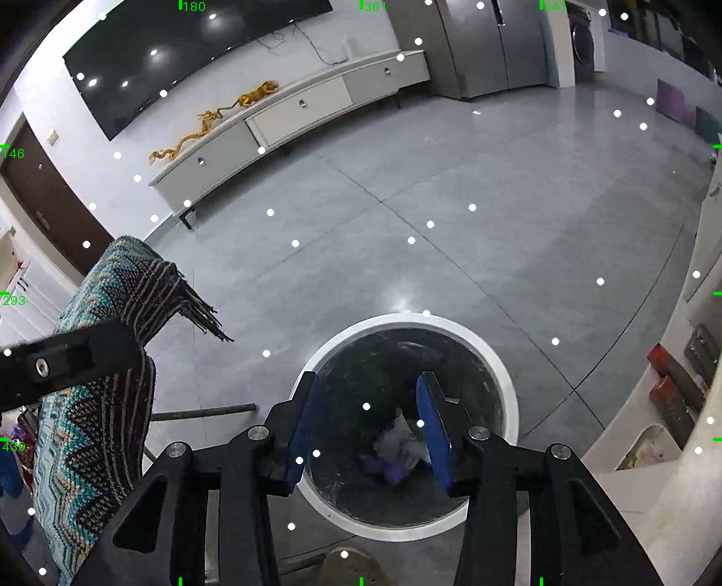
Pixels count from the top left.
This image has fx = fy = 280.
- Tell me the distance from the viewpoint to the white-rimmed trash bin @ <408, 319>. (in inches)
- approximately 12.6 inches
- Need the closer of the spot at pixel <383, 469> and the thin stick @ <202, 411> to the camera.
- the spot at pixel <383, 469>
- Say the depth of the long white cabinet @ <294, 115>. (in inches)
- approximately 52.5 inches
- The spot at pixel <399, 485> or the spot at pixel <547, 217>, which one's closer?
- the spot at pixel <399, 485>
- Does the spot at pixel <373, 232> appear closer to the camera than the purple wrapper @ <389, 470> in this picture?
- nope
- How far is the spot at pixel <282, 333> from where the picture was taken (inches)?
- approximately 28.4 inches
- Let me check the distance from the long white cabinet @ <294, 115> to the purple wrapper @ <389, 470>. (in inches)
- approximately 65.2 inches
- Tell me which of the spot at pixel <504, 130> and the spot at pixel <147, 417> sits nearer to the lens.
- the spot at pixel <147, 417>
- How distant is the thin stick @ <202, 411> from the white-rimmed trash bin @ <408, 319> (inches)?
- approximately 20.4 inches
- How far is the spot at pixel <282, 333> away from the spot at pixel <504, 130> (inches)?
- approximately 50.5 inches
